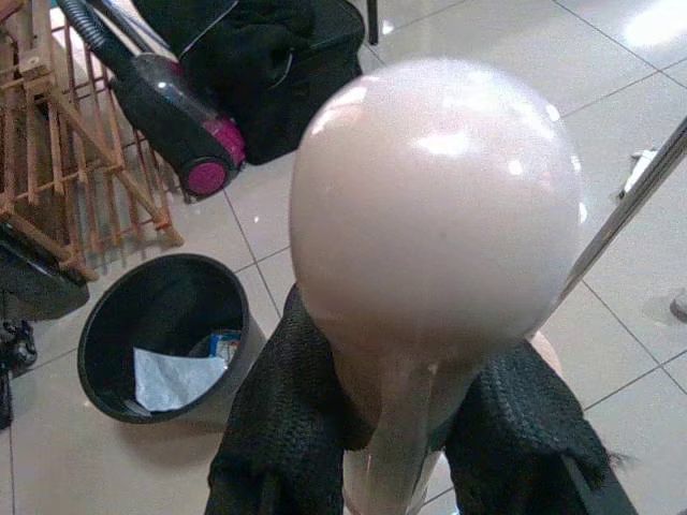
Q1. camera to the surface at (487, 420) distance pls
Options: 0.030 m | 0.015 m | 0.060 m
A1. 0.060 m

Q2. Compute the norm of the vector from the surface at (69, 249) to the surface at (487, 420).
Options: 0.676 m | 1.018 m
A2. 1.018 m

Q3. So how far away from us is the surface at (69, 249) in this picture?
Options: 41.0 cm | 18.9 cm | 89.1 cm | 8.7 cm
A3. 89.1 cm

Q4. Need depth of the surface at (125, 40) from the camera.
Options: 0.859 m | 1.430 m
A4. 0.859 m

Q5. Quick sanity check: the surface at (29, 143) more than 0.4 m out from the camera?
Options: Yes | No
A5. Yes

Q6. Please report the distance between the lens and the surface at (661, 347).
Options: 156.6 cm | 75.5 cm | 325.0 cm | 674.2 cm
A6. 75.5 cm

